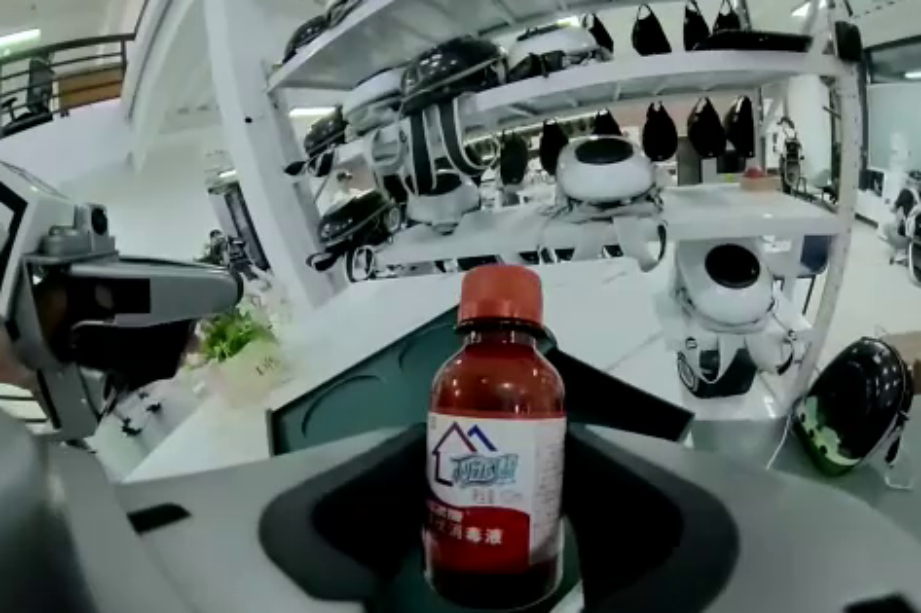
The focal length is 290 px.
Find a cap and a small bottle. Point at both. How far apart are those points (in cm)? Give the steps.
Cap: pixel (495, 292), depth ≈ 10.7 cm
Small bottle: pixel (499, 399), depth ≈ 9.3 cm
Offset across the image ≈ 3.5 cm
Depth offset = 10.7 - 9.3 = 1.4 cm
Distance = √(offset across the image² + depth offset²) = √(3.5² + 1.4²) = 3.8 cm
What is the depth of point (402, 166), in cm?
87.6
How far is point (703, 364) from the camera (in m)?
0.834
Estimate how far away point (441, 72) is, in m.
0.709
